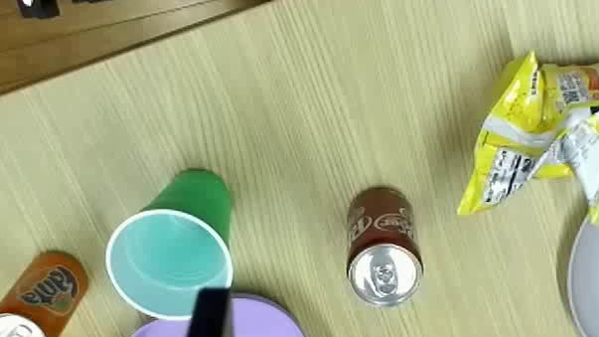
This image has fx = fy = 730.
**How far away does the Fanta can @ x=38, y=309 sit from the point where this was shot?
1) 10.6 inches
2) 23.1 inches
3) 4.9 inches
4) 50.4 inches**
2

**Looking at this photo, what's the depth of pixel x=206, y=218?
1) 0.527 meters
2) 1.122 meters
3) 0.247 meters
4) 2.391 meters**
1

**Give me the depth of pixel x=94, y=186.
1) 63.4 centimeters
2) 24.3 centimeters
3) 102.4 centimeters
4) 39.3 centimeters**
1

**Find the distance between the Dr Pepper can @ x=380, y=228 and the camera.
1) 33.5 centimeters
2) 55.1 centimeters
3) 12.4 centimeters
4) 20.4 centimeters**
2

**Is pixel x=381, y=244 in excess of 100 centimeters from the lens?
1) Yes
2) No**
2

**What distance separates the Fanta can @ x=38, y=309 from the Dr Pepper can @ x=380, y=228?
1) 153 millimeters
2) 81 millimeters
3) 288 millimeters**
3

